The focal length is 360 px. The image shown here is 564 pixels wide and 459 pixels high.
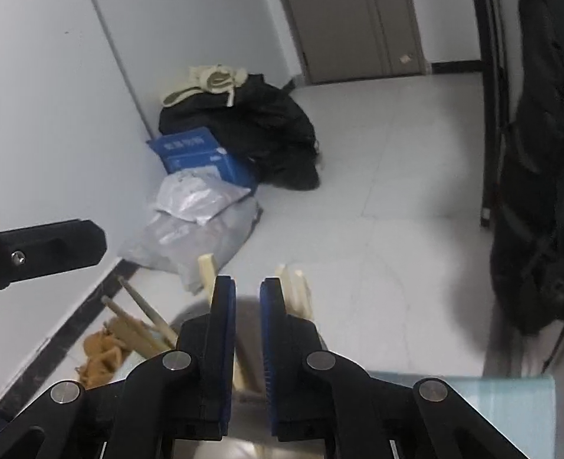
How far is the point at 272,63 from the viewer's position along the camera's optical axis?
2.148m

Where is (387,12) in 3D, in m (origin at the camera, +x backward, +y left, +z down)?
(-1.884, -0.687, -1.306)

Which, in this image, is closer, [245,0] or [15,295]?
[15,295]

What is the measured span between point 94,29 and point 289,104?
747 mm

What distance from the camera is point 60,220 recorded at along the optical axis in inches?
37.88

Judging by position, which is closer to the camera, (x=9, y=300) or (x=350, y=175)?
(x=9, y=300)

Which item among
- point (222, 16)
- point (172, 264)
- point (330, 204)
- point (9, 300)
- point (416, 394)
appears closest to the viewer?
point (416, 394)

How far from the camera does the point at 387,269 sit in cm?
96.1

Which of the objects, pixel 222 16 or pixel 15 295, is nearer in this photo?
pixel 15 295

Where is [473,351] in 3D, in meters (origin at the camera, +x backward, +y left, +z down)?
(-0.688, -0.421, 0.273)

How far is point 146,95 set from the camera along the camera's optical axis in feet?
4.073

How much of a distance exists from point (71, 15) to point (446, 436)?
1.312 m

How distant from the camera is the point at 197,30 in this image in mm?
1475

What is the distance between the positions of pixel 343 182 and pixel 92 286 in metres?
0.969

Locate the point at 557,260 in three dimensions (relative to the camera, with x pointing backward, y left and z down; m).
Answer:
(-0.291, -0.280, 0.040)

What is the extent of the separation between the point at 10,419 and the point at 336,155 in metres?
1.573

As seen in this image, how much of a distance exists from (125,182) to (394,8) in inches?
72.50

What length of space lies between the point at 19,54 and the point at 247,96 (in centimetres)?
77.1

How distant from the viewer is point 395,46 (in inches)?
79.65

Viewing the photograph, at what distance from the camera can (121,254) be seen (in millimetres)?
1175

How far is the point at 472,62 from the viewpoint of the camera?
1857mm

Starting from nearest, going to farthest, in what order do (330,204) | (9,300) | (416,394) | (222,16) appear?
(416,394), (9,300), (330,204), (222,16)

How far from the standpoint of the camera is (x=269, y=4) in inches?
81.04
